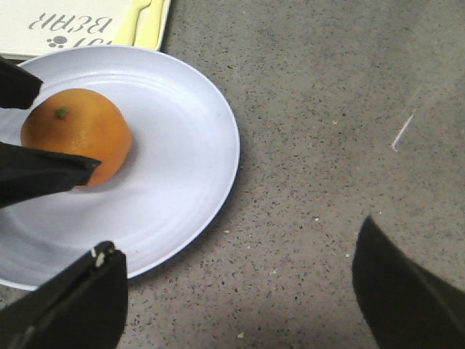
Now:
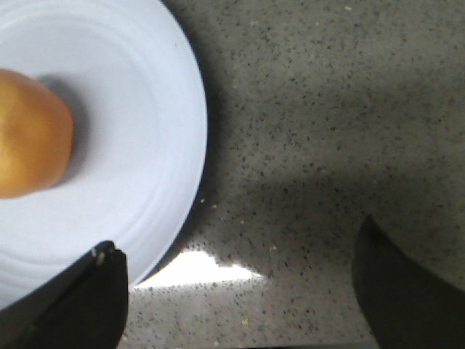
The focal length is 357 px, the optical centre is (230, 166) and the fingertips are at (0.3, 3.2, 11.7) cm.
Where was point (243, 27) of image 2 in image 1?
[263, 120]
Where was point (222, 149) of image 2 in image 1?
[239, 191]
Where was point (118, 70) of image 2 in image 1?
[170, 124]
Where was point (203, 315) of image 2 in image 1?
[201, 325]
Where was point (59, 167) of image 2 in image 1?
[111, 171]
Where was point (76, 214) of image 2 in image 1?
[106, 217]
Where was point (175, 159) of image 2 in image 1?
[203, 187]
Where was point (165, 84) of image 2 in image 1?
[204, 139]
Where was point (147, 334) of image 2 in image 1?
[140, 338]
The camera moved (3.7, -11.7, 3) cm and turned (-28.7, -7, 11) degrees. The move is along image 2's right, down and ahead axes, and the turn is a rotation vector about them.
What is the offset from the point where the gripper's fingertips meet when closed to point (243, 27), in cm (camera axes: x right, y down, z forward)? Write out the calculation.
Match in image 1: (263, 120)
Lens distortion: small
With the camera's turn undone = (263, 120) rotated by (28.7, 7, -11) degrees = (289, -109)
Parallax in y = -109 - 27 = -136 px
Pixels from centre = -109 - 166 = -275 px
Depth = (focal length * move down - pixels from centre * move ahead) / parallax = (357 * (-11.7) - (-275) * 3) / (-136) = (-4176.9 - (-825)) / (-136) = -3351.9 / (-136) = 24.6 cm
Right of the camera = (x - centre x) * depth / focal length = (243 - 230) * 24.6 / 357 = 0.9 cm
Down from the camera = (y - centre y) * depth / focal length = (27 - 166) * 24.6 / 357 = -9.6 cm
Offset = (right, down, depth) - fingertips = (0.9, -9.6, 24.6) - (0.3, 3.2, 11.7) = (0.6, -12.8, 12.9) cm
Would closing now pinch that exact spot? no
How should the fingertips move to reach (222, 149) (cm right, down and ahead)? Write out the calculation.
Match in image 1: (239, 191)
Lens distortion: small
With the camera's turn undone = (239, 191) rotated by (28.7, 7, -11) degrees = (273, -5)
Parallax in y = -5 - 149 = -154 px
Pixels from centre = -5 - 166 = -171 px
Depth = (focal length * move down - pixels from centre * move ahead) / parallax = (357 * (-11.7) - (-171) * 3) / (-154) = (-4176.9 - (-513)) / (-154) = -3663.9 / (-154) = 23.8 cm
Right of the camera = (x - centre x) * depth / focal length = (222 - 230) * 23.8 / 357 = -0.5 cm
Down from the camera = (y - centre y) * depth / focal length = (149 - 166) * 23.8 / 357 = -1.1 cm
Offset = (right, down, depth) - fingertips = (-0.5, -1.1, 23.8) - (0.3, 3.2, 11.7) = (-0.8, -4.3, 12.1) cm
Would closing now pinch that exact spot? no
